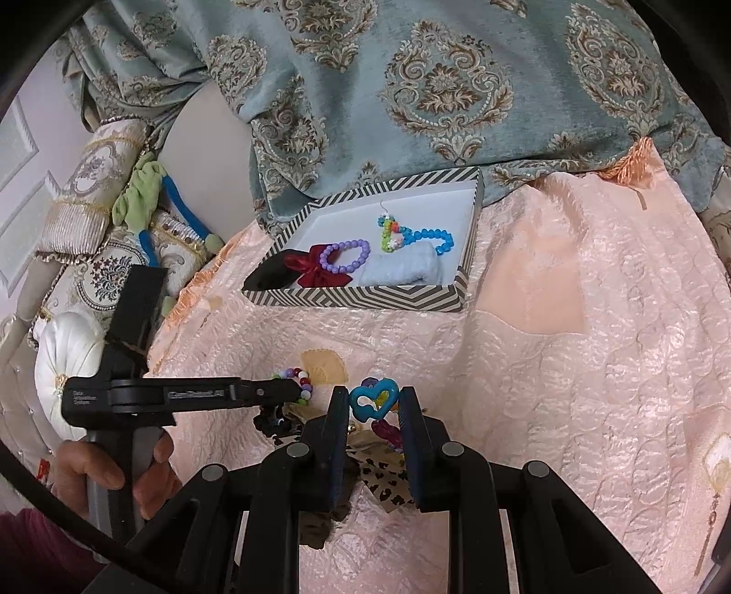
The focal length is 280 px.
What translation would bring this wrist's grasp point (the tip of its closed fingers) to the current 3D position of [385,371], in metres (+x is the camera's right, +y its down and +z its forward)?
(0.014, 0.004, 0.111)

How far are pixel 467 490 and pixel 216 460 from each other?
291 mm

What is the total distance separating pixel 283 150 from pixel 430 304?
1.489 feet

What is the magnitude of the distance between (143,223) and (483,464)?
1071 mm

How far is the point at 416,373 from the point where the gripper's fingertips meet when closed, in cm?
10.3

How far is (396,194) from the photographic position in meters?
0.416

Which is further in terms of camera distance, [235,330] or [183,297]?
[183,297]

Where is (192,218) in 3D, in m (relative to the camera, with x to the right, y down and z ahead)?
(-0.615, -0.371, 0.797)

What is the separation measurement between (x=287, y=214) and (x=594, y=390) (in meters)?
0.598

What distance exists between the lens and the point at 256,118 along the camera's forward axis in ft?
1.371

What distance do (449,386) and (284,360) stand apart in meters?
0.189

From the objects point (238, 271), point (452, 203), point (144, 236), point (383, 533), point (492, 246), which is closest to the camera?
point (383, 533)

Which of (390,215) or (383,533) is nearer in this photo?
(383,533)

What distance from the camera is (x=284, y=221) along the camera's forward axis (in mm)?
551

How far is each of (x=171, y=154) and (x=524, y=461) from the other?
44.14 inches

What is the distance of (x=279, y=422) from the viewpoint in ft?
0.714

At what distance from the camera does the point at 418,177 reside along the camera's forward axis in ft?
1.235

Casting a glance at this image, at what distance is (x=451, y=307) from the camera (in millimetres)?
245

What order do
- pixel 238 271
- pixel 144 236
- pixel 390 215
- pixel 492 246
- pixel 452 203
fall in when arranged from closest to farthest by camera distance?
1. pixel 492 246
2. pixel 452 203
3. pixel 390 215
4. pixel 238 271
5. pixel 144 236

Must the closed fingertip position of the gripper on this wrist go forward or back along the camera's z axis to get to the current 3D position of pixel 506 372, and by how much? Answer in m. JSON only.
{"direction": "forward", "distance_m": 0.055}

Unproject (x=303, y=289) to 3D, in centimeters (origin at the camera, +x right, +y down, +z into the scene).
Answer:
(-7.5, -4.0, 31.9)

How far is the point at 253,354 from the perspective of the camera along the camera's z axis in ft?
1.116

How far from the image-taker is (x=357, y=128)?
1.335 feet

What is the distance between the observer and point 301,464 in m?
0.073

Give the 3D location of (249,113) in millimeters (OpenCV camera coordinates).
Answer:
(-238, -422, 409)

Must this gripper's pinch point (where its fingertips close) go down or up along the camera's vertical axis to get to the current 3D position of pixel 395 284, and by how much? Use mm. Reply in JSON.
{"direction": "up", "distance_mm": 75}

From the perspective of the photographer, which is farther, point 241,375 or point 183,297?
point 183,297
